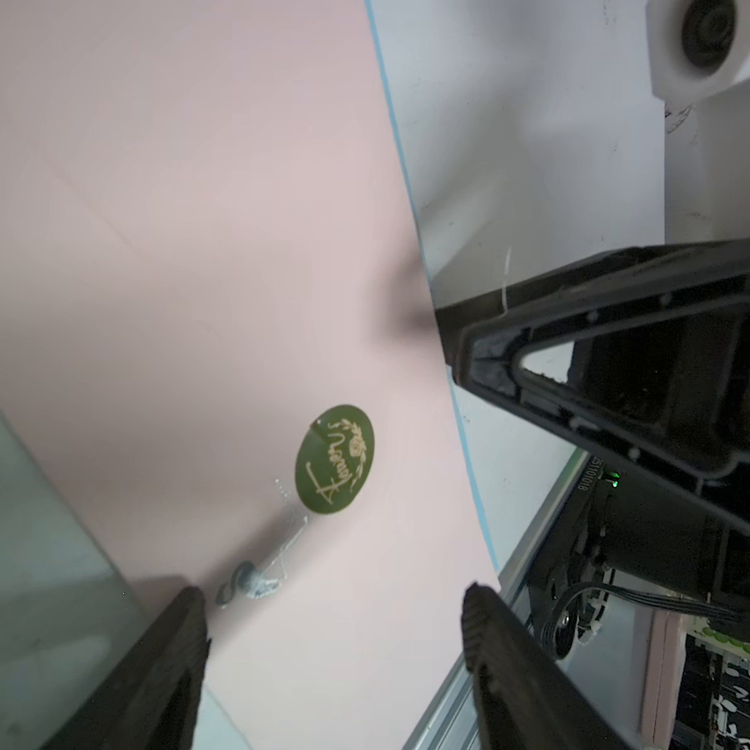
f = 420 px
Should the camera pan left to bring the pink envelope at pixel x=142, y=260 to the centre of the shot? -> yes
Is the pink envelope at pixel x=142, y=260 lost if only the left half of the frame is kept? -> no
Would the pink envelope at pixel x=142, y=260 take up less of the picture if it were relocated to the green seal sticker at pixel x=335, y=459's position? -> yes
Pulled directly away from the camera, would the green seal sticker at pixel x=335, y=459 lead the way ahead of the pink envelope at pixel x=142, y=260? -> yes
